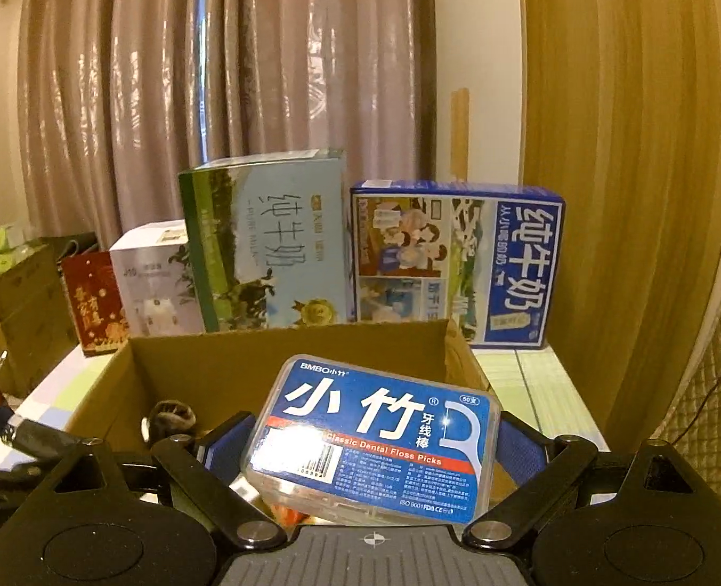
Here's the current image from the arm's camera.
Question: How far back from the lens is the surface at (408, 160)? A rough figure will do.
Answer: 53 inches

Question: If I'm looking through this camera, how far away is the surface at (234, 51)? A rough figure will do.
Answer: 46 inches

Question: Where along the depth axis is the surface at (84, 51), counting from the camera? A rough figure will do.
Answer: 44 inches

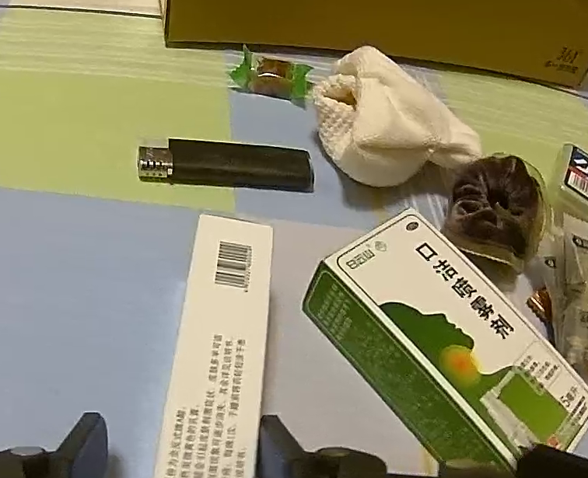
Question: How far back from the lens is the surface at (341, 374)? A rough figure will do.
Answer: 9 inches

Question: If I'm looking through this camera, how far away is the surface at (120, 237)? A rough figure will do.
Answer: 9 inches

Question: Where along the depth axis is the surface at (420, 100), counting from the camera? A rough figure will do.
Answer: 11 inches

